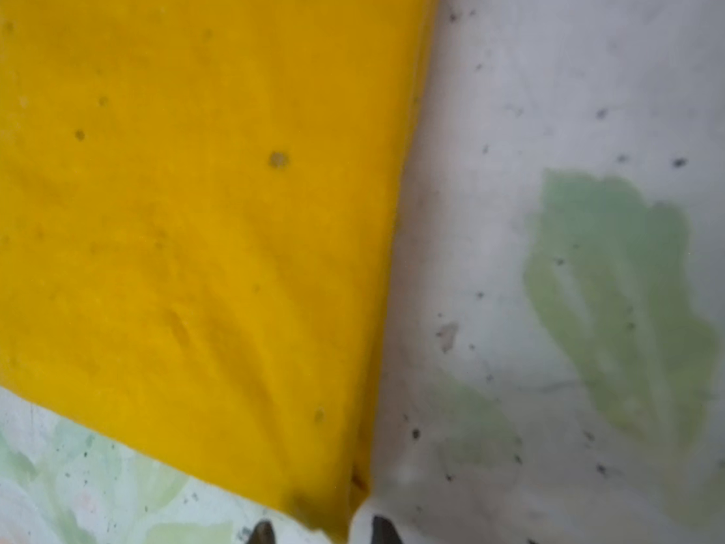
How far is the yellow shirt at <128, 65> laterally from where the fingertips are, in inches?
1.9 to the left
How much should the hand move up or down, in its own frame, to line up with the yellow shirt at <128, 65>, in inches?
3.4 up
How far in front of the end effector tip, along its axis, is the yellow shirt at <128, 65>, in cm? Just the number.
6.4
